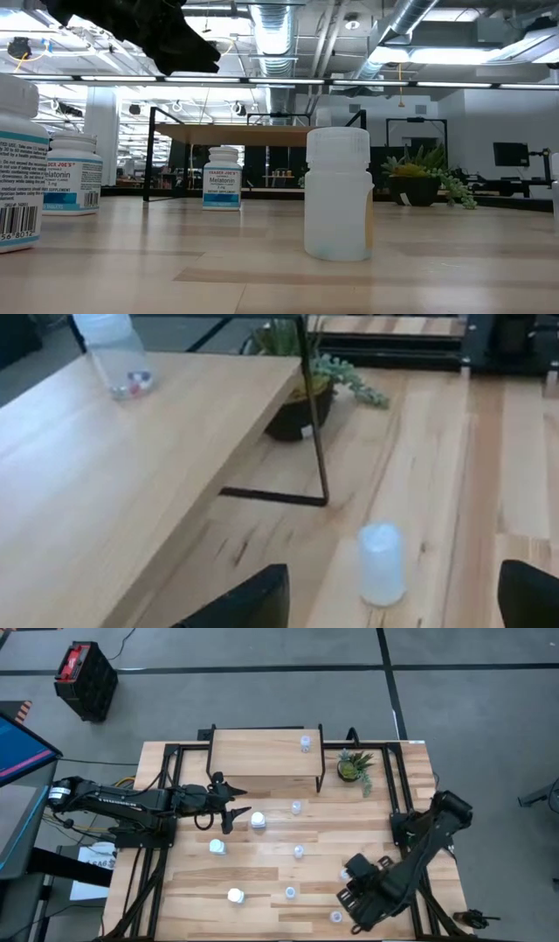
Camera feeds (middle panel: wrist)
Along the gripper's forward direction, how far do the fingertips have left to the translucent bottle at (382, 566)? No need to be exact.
201mm
